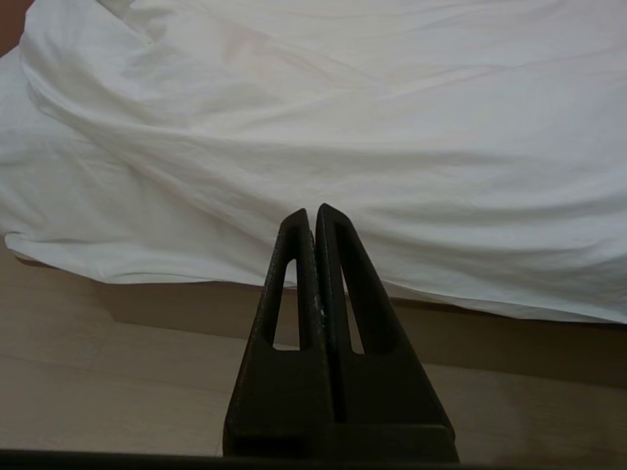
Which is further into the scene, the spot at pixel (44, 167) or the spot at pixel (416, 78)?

the spot at pixel (44, 167)

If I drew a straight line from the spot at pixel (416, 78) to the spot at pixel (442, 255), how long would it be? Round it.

21cm

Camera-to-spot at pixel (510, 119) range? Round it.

45cm

